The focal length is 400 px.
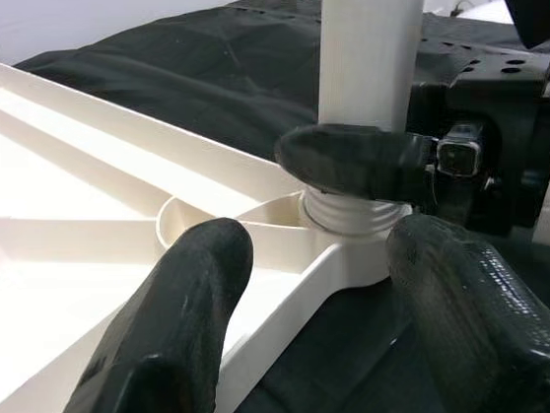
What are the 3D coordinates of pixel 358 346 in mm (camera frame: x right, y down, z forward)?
(32, 55, 154)

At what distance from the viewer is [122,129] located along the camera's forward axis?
0.271 m

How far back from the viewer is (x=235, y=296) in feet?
0.308

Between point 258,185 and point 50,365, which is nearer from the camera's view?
point 50,365

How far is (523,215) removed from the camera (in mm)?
131

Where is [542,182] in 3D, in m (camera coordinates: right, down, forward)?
(0.085, -0.008, 0.123)

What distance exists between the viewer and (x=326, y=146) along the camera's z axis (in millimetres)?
144

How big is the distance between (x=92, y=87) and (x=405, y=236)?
0.356 metres

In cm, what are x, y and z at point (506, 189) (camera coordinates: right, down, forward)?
(7.7, -0.6, 13.0)

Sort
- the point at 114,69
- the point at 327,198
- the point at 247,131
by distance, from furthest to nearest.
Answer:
1. the point at 114,69
2. the point at 247,131
3. the point at 327,198

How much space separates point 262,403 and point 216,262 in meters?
0.083

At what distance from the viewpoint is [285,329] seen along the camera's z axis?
14.8 cm

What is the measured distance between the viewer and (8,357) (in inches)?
5.95

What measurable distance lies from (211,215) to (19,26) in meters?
0.406

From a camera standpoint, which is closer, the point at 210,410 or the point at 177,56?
the point at 210,410

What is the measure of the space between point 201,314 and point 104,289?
128mm

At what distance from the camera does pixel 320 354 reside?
0.499 feet

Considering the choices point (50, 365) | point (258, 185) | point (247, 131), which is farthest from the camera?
point (247, 131)

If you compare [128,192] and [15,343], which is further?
[128,192]

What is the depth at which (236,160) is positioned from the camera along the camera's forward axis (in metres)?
0.218

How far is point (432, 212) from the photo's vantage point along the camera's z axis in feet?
0.449

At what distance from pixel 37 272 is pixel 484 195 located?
18.9 cm

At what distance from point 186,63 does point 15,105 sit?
157mm
